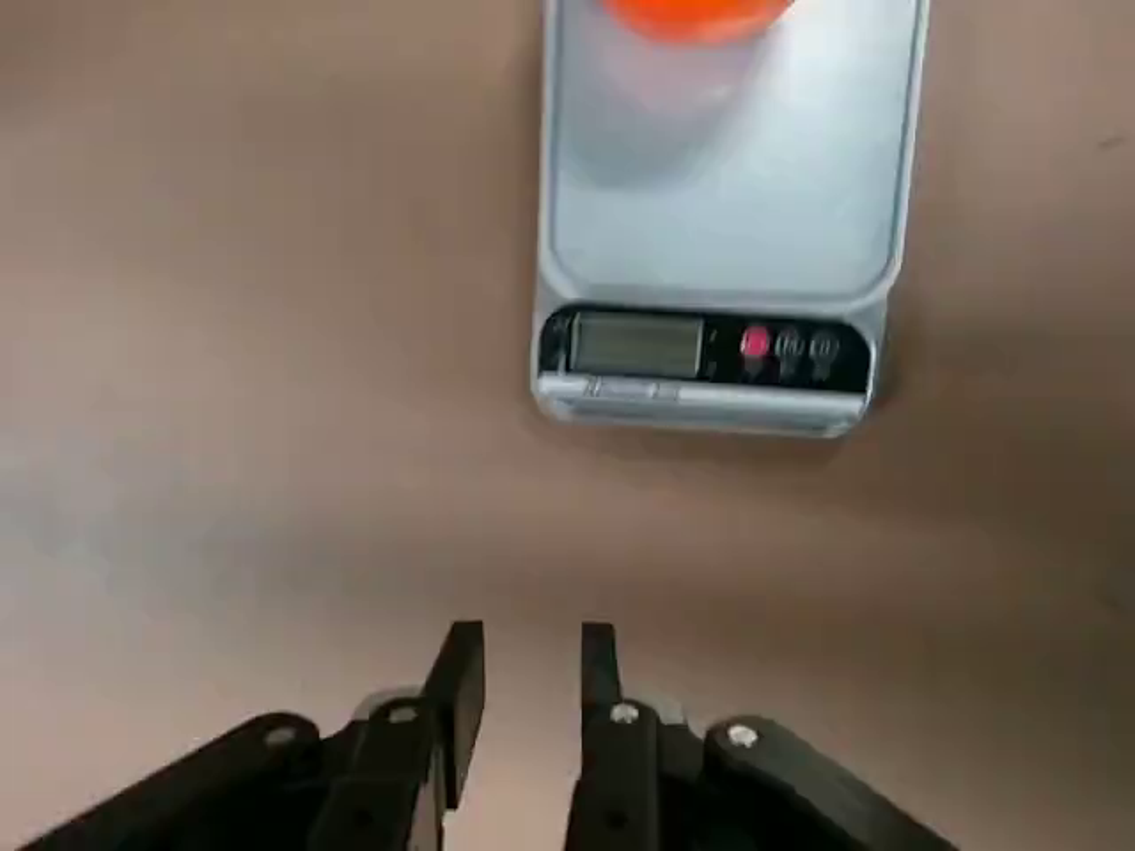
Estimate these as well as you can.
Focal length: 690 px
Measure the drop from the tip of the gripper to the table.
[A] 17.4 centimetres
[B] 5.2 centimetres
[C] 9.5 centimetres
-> [A]
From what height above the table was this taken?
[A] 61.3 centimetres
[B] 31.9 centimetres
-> [B]
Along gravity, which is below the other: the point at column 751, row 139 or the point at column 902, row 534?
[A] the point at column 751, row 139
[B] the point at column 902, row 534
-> [B]
